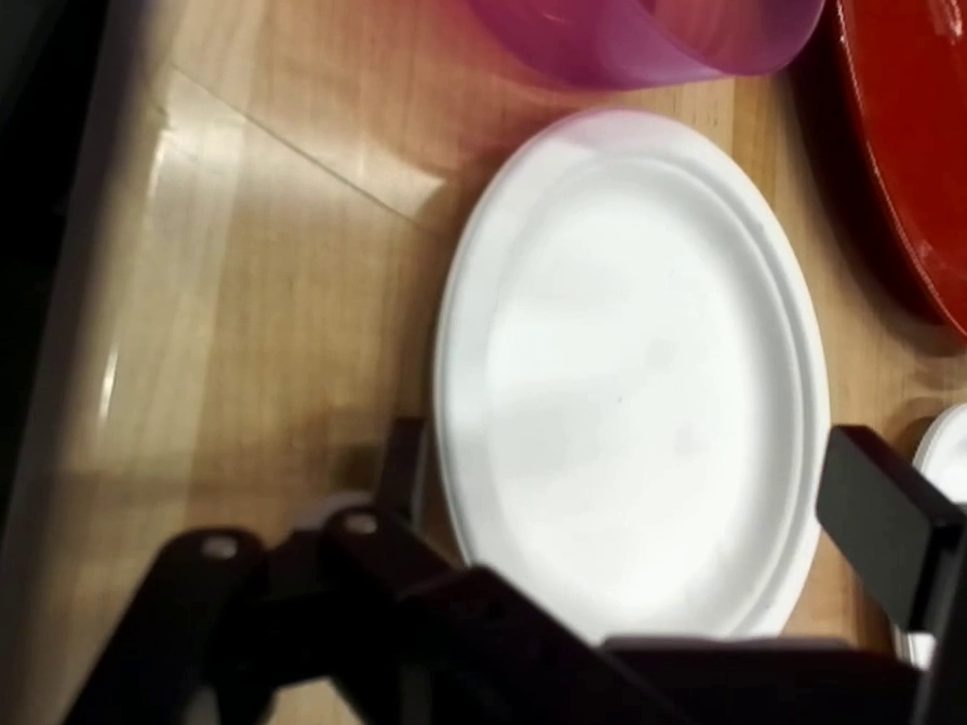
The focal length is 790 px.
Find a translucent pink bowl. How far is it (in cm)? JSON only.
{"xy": [620, 35], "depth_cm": 16.6}
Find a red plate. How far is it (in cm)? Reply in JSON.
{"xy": [952, 42], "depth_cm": 37.5}
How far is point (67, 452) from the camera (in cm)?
12.8
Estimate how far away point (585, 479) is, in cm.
20.0
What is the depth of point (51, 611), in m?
0.12
